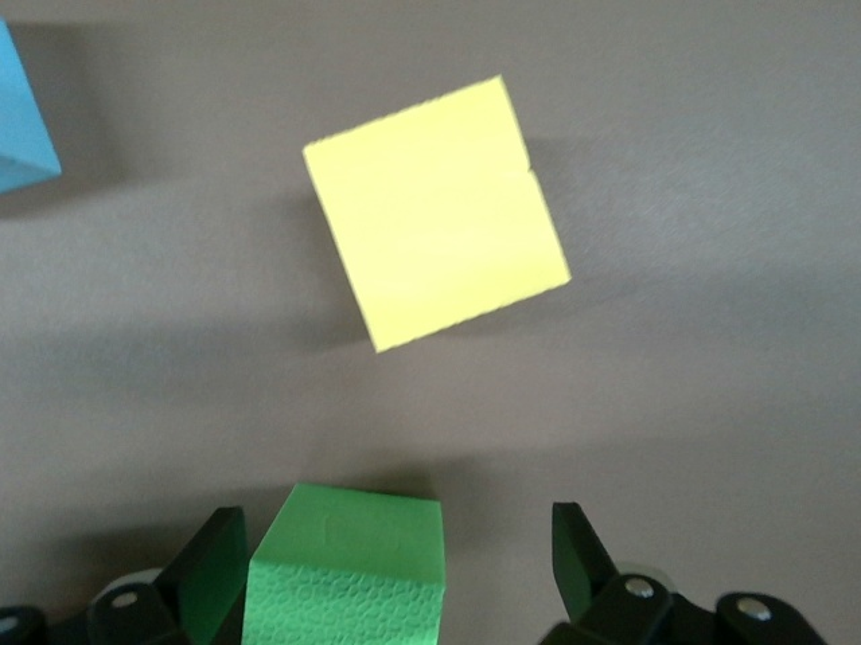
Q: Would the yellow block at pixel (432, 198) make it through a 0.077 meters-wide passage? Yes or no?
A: yes
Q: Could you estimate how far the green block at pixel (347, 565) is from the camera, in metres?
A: 0.159 meters
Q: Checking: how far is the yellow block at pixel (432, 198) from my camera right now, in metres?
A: 0.149 meters
